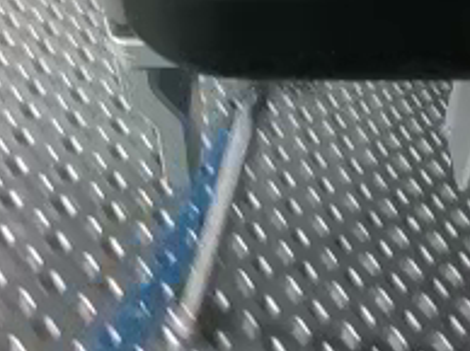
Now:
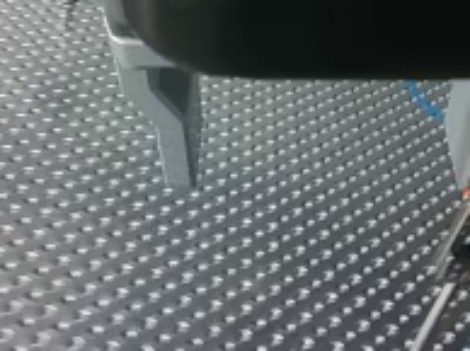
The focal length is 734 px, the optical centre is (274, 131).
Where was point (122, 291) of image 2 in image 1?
out of view
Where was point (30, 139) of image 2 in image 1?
out of view
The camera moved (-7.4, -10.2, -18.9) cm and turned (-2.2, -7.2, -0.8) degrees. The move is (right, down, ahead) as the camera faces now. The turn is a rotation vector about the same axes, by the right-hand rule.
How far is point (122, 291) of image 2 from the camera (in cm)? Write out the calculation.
Same point in image 1: out of view, so can't triangulate
Estimated depth: about 47.1 cm
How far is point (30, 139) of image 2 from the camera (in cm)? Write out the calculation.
Same point in image 1: out of view, so can't triangulate
Estimated depth: about 56.1 cm
